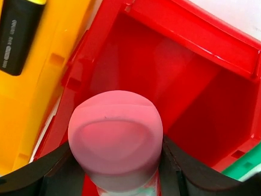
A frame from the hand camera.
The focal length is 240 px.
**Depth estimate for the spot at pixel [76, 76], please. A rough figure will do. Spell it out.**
five inches

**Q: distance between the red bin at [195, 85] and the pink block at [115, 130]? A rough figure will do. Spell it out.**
five inches

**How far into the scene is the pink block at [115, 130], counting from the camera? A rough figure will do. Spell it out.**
four inches

